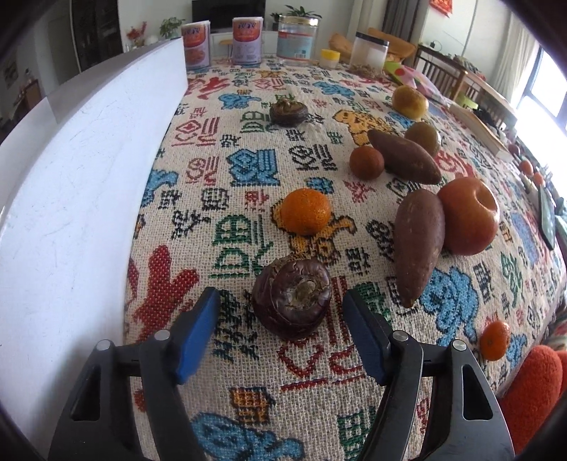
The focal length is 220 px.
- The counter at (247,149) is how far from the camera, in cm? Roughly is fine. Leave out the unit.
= 20
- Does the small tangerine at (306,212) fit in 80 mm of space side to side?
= Yes
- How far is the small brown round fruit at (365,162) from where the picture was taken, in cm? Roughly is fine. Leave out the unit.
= 17
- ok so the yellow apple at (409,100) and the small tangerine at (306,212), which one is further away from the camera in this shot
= yellow apple
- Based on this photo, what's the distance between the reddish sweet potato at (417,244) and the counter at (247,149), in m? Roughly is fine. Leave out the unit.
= 0.17
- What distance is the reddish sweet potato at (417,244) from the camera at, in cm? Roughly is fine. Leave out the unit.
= 12
